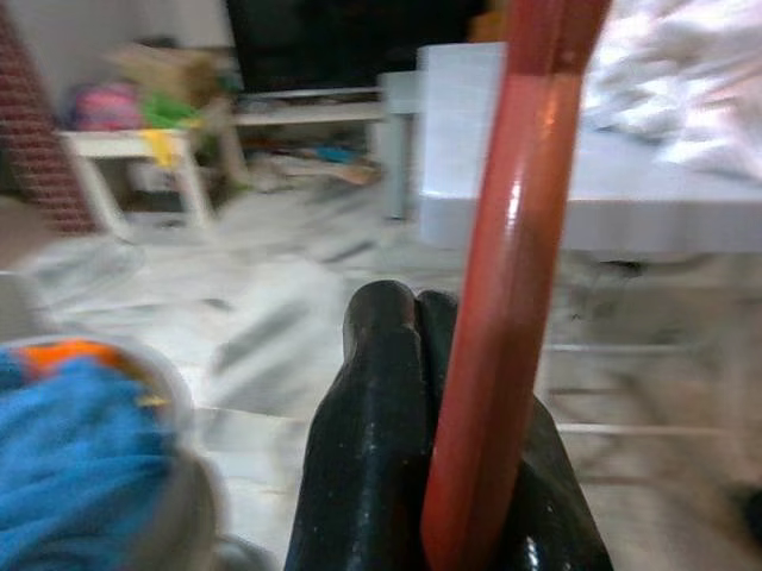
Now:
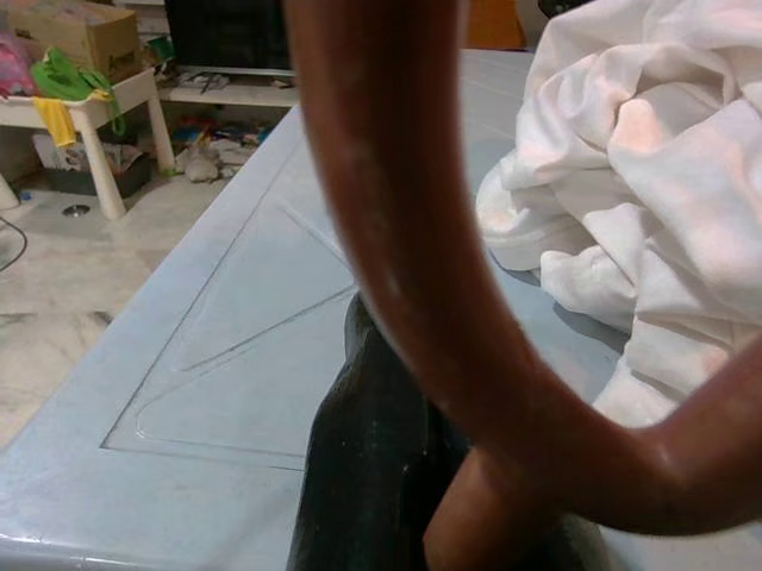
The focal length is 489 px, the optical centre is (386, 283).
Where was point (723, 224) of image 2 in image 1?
[710, 54]
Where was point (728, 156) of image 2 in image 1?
[709, 29]
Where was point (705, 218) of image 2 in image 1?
[703, 54]
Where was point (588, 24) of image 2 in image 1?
out of view
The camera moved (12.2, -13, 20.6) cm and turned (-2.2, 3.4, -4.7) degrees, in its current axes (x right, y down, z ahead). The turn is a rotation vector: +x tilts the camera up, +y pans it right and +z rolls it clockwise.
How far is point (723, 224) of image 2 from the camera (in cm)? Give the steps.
In image 1: (710, 54)
Lens distortion: small
With the camera's turn undone = (710, 54) rotated by (2.2, -3.4, 4.7) degrees = (693, 66)
Parallax in y = 66 − 224 = -158 px
Pixels from centre = 66 − 283 = -217 px
Depth = (focal length × move down − pixels from centre × move ahead) ÷ parallax = (489 × (-13) − (-217) × 20.6) ÷ (-158) = (-6357 − (-4470.2)) ÷ (-158) = -1886.8 ÷ (-158) = 11.9 cm
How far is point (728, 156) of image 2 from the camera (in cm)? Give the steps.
In image 1: (709, 29)
Lens distortion: small
With the camera's turn undone = (709, 29) rotated by (2.2, -3.4, 4.7) degrees = (694, 41)
Parallax in y = 41 − 156 = -115 px
Pixels from centre = 41 − 283 = -242 px
Depth = (focal length × move down − pixels from centre × move ahead) ÷ parallax = (489 × (-13) − (-242) × 20.6) ÷ (-115) = (-6357 − (-4985.2)) ÷ (-115) = -1371.8 ÷ (-115) = 11.9 cm
